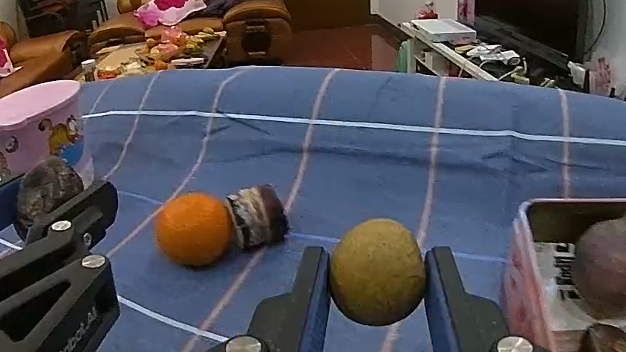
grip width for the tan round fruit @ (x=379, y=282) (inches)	1
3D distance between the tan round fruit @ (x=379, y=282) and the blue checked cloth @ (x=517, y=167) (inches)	8
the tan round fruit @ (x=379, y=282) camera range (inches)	4
